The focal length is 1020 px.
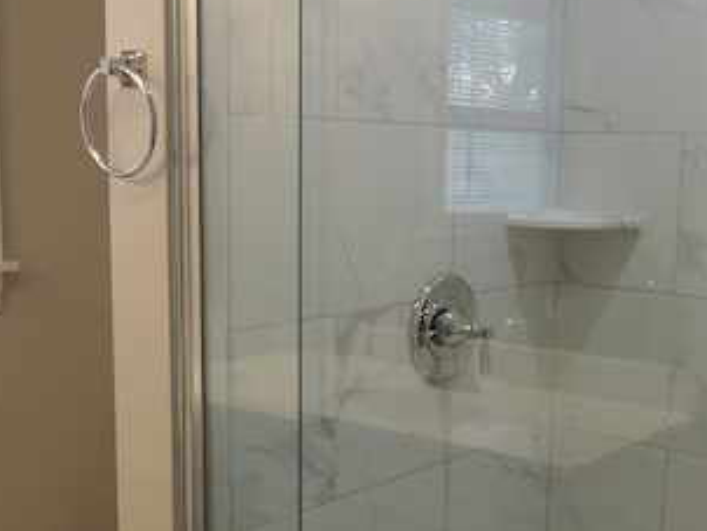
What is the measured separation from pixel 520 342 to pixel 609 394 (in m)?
0.21

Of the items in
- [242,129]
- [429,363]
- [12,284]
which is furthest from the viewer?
[12,284]

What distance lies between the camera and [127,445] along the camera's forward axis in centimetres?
164

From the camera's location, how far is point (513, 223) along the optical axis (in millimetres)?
1989

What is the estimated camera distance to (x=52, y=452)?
256cm

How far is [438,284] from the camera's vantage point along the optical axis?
1870mm

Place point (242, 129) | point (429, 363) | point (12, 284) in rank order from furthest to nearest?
1. point (12, 284)
2. point (429, 363)
3. point (242, 129)

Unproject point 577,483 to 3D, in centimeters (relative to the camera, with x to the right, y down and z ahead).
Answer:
(47, 45, 210)

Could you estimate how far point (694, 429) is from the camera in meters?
1.93

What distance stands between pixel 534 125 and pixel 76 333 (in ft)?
4.14

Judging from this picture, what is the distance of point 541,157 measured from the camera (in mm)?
2030

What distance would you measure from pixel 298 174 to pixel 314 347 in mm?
281

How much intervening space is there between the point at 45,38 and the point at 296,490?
4.35 feet

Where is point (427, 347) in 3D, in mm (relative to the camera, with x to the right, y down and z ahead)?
(136, 151, 1869)

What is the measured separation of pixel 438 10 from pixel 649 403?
0.86 meters

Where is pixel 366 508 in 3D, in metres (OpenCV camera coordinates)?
(0.02, 0.43, 1.79)

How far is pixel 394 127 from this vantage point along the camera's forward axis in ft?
5.78

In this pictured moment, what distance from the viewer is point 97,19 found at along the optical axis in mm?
2521

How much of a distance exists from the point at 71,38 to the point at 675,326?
5.03ft

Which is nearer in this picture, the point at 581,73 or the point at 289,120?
the point at 289,120

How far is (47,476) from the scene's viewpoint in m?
2.56

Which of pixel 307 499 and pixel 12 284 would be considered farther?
pixel 12 284

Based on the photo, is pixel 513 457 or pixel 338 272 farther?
pixel 513 457
